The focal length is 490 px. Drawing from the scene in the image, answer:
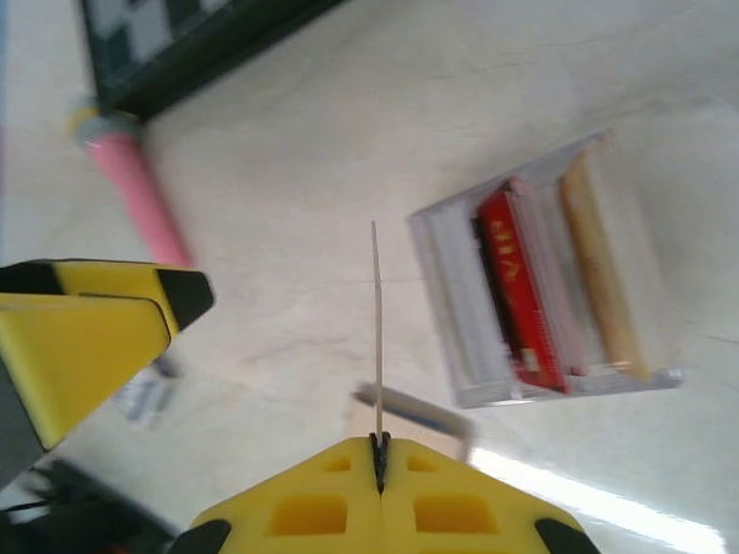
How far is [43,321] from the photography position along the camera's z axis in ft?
0.379

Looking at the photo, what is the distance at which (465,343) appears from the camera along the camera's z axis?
0.231 m

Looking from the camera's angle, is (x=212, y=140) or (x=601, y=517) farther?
(x=212, y=140)

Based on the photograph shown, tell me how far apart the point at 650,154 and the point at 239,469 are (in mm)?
358

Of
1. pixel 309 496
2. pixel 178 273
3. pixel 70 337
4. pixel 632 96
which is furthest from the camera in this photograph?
pixel 632 96

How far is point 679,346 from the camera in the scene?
23.1 centimetres

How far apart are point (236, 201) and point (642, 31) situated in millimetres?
284

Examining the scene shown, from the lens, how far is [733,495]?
0.728 ft

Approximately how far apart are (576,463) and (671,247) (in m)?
0.122

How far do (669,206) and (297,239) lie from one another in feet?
0.750

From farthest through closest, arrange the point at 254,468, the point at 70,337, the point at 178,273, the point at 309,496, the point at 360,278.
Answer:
the point at 254,468
the point at 360,278
the point at 178,273
the point at 70,337
the point at 309,496

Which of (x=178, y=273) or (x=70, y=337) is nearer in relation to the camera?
(x=70, y=337)

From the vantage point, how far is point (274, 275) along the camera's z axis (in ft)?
1.188

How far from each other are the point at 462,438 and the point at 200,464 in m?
0.244

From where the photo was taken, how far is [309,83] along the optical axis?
340mm

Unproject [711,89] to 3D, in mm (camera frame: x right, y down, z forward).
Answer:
(158, -87, 222)

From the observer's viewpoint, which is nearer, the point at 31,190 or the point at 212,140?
the point at 212,140

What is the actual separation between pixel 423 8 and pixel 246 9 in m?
0.115

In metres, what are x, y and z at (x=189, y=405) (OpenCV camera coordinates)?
(-0.156, 0.111, 0.417)

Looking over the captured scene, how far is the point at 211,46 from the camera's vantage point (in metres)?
0.345

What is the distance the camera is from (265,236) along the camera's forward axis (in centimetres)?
36.5

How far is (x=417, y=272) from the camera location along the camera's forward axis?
302 millimetres

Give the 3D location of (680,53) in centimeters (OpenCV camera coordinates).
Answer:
(14.7, -10.6, 22.8)
